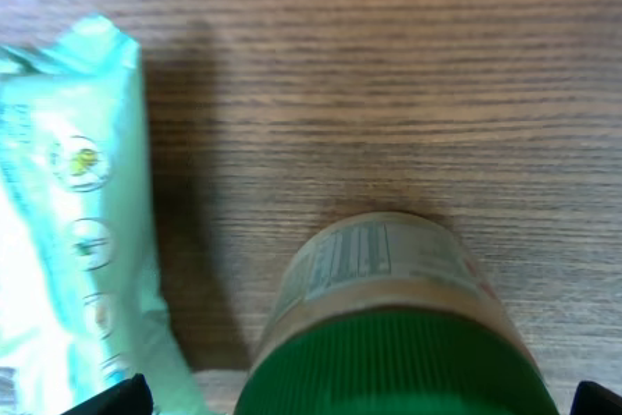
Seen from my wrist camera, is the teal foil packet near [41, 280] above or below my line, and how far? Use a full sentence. Seen from the wrist camera, the teal foil packet near [41, 280] sits off the gripper axis vertically, at 1.2 centimetres up.
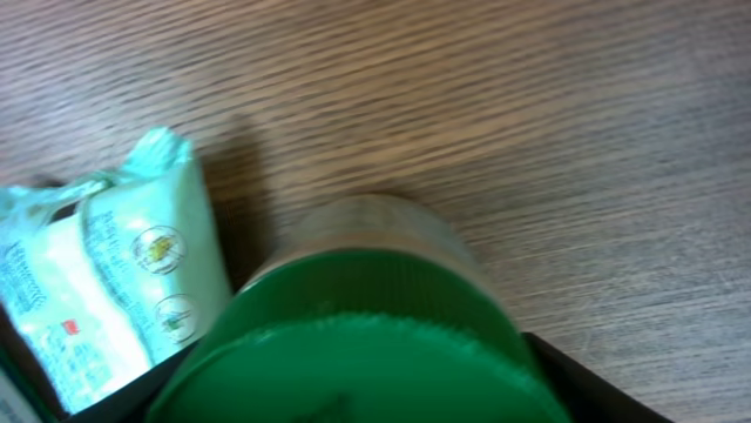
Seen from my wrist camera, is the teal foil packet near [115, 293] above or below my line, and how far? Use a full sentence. Seen from the wrist camera, the teal foil packet near [115, 293] sits off the gripper axis vertically, at 0.7 centimetres up.
